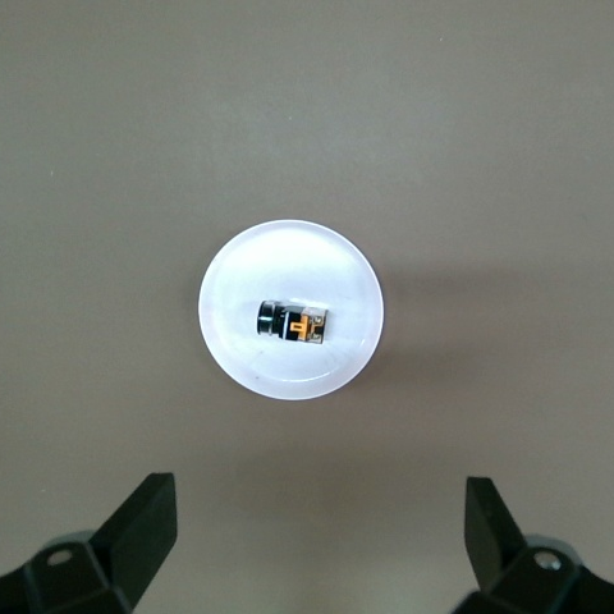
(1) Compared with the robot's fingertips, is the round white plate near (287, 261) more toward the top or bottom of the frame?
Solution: top
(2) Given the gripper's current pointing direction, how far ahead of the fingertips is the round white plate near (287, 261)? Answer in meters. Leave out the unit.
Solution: 0.347
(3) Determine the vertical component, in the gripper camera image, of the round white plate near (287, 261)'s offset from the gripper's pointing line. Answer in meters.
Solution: up by 0.068
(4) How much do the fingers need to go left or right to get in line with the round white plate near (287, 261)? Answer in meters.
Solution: left by 0.057
